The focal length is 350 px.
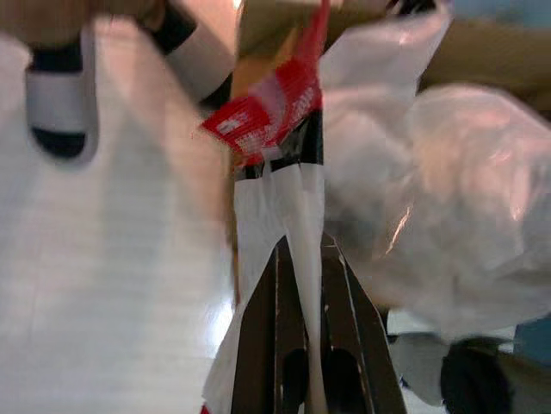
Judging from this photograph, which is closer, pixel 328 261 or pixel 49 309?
pixel 328 261

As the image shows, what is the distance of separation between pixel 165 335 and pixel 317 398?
60.5 cm

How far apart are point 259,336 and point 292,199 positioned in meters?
0.028

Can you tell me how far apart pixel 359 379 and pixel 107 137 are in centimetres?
66.1

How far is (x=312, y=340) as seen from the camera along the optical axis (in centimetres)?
6.8

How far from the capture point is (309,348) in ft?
0.220

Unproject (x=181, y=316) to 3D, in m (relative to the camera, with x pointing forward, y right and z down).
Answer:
(0.610, -0.167, 0.191)

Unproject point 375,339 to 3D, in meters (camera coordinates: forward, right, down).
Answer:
(0.066, 0.018, 0.025)

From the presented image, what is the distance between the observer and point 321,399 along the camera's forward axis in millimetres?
64

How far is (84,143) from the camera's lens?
0.600 metres

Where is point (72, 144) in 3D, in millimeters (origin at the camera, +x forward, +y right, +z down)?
(583, -340, -101)

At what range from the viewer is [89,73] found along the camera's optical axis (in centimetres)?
57.9

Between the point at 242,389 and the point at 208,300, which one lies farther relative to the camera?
the point at 208,300

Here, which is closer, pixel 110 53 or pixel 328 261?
pixel 328 261

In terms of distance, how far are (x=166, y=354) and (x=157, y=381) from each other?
46 mm

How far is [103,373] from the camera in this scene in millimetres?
588

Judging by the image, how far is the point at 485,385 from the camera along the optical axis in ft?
0.993

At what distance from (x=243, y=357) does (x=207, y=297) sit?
1.905 ft

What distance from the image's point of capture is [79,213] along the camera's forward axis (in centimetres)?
60.8

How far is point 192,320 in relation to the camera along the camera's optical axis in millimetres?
612

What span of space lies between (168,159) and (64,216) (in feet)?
0.663
